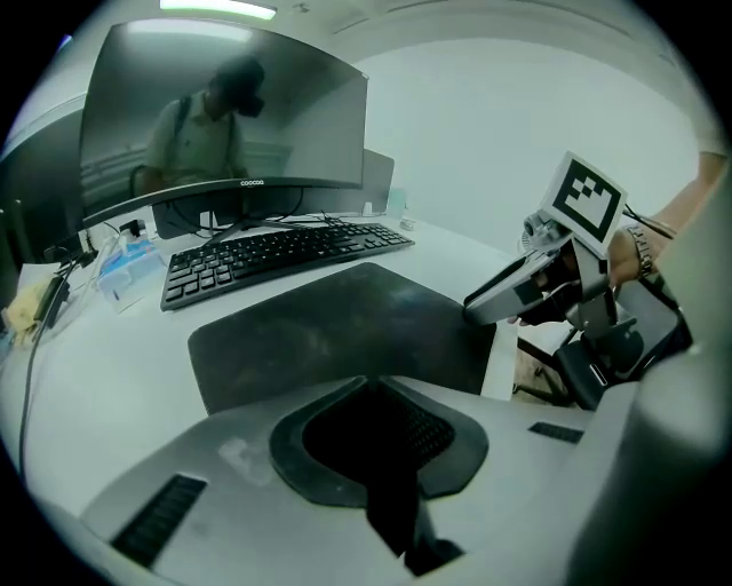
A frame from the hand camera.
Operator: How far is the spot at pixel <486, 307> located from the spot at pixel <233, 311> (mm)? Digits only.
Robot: 245
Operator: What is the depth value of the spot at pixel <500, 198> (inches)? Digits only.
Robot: 22.3
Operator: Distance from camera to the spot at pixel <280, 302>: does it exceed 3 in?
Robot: Yep.
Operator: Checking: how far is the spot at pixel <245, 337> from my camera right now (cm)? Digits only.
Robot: 12.2
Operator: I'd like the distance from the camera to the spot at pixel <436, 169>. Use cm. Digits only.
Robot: 68.6
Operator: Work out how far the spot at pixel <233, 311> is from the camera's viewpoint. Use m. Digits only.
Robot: 0.143
